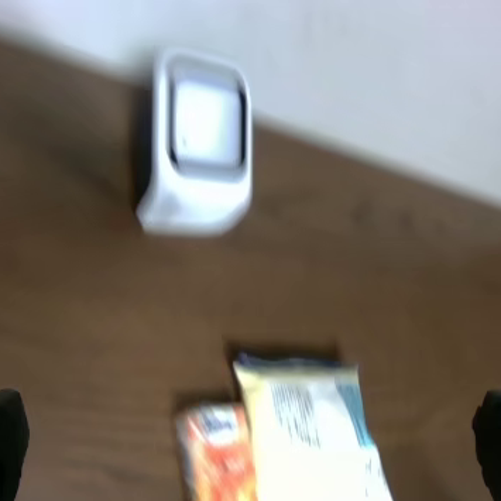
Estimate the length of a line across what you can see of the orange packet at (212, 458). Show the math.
True size: about 5.4 cm
Edges: (183, 463), (252, 453)
Size in the image = sqrt((252 - 183)^2 + (463 - 453)^2) = 70 px
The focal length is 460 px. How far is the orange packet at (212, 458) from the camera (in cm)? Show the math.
Distance = focal length * true size / size in the image = 460 * 5.4 / 70 = 35.5 cm
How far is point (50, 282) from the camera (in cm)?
34.2
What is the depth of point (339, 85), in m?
0.454
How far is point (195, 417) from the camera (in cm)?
34.5
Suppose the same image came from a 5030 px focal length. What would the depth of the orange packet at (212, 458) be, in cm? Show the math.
Distance = focal length * true size / size in the image = 5030 * 5.4 / 70 = 388.0 cm
